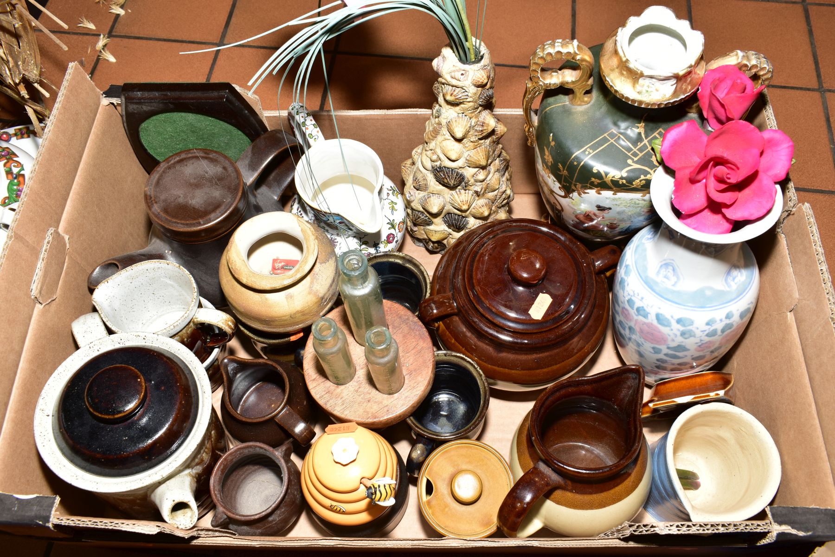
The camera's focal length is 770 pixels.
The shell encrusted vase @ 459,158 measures 9.9 centimeters across.
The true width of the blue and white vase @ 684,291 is 13.0 centimeters.
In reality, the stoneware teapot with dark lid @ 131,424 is 19.3 centimeters wide.
